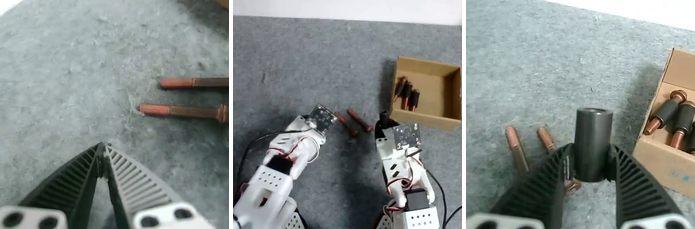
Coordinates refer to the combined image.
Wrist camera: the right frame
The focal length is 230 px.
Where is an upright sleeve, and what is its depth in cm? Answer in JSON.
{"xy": [592, 134], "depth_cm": 11.9}
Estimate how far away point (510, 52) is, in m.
0.320
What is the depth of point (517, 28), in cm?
36.6
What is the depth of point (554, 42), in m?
0.350
